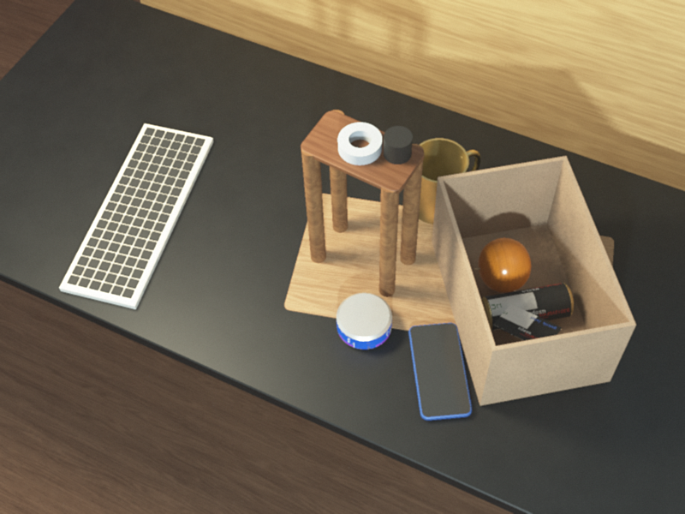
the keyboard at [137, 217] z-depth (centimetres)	163
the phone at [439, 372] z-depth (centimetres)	146
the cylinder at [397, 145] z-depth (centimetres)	131
